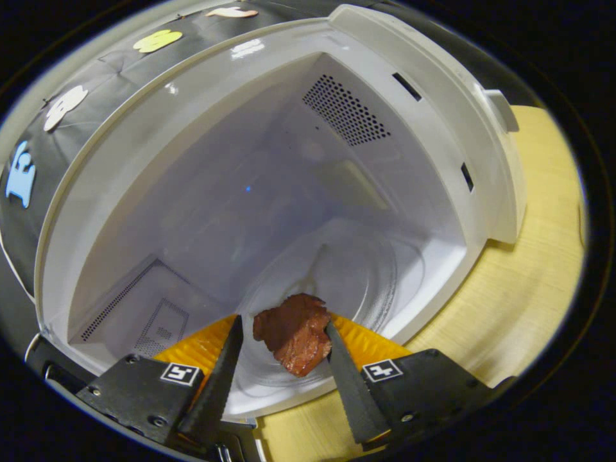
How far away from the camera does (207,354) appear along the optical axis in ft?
0.24

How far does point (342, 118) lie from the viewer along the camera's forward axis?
0.13 meters

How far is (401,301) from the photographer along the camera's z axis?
0.455 ft

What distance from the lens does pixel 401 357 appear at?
0.07 m

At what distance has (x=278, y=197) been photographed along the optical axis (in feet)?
1.11

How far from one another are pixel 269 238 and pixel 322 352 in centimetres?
27.9

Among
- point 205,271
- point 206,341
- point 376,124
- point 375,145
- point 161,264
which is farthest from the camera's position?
point 205,271

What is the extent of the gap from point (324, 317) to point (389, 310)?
58mm

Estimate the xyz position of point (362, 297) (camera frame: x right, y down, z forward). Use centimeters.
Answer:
(5.1, 6.6, 16.9)

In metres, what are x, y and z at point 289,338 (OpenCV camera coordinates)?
(-0.008, 0.073, 0.107)

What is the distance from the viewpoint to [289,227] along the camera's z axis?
0.36 metres

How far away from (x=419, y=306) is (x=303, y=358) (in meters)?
0.09

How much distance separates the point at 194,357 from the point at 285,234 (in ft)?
0.99

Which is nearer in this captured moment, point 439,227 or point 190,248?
point 439,227

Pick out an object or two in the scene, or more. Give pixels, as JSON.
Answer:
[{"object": "glass turntable", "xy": [366, 269]}]

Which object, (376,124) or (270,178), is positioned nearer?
(376,124)

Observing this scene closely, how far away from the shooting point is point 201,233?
0.30m

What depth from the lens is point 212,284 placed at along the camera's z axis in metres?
0.34
